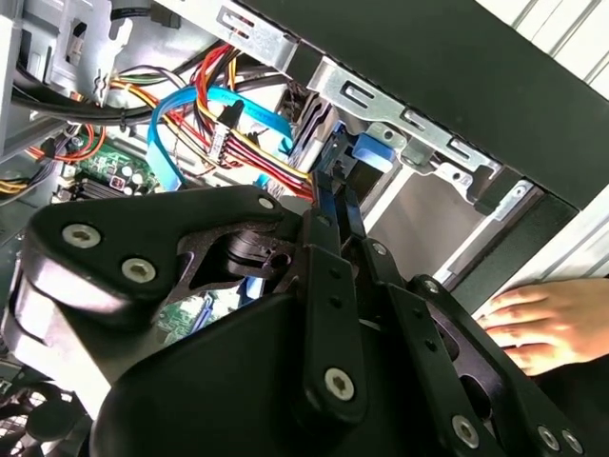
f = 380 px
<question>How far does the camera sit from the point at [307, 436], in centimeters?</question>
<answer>6.2cm</answer>
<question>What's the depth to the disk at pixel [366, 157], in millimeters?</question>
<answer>153mm</answer>
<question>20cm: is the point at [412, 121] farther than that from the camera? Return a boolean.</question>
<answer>False</answer>
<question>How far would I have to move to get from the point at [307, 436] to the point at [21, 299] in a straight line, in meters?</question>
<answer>0.059m</answer>
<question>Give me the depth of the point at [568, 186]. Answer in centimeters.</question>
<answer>14.7cm</answer>
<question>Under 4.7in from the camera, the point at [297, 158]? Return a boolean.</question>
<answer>False</answer>
